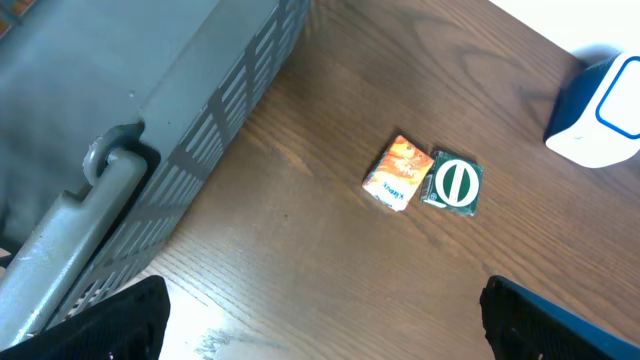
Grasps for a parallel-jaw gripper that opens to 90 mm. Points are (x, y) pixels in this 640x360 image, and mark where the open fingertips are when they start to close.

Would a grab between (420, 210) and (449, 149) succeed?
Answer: Yes

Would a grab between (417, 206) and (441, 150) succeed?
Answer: Yes

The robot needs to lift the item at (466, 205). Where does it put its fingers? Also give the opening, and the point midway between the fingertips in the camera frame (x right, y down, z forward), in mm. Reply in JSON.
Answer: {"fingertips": [[413, 207], [429, 144]], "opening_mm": 83, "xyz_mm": [122, -7, 400]}

